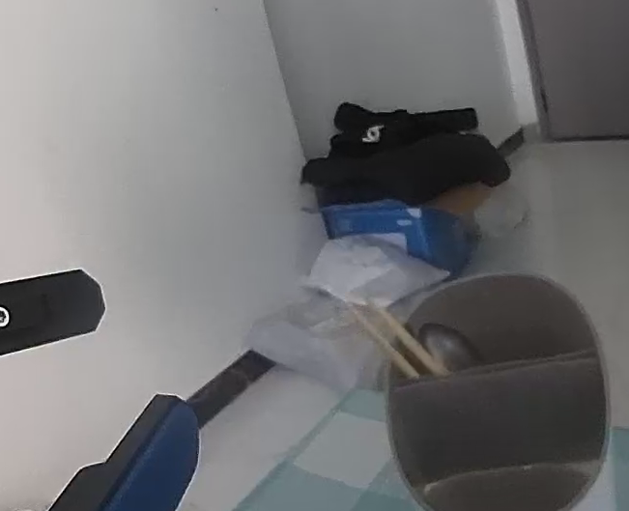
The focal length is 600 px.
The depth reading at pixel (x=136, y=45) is 3.8 ft.
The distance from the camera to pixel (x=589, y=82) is 7.7 ft.
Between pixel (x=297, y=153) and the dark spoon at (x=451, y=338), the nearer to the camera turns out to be the dark spoon at (x=451, y=338).
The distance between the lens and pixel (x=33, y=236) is 3.4 ft.
